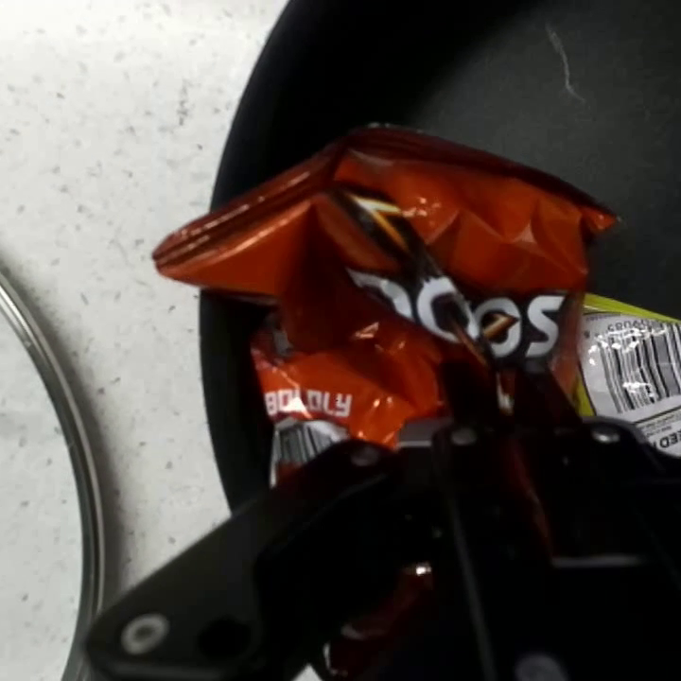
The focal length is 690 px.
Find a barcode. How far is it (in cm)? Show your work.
Pixel: (668, 360)
Opposite edges: (655, 324), (676, 395)
Apparent size = sqrt((676 - 655)^2 + (395 - 324)^2) = 74 px
Physical size ≈ 1.9 cm
Distance from the camera = focal length * physical size / apparent size = 690 * 1.9 / 74 = 17.7 cm
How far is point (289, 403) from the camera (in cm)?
15.9
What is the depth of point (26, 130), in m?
0.22
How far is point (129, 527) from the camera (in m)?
0.23
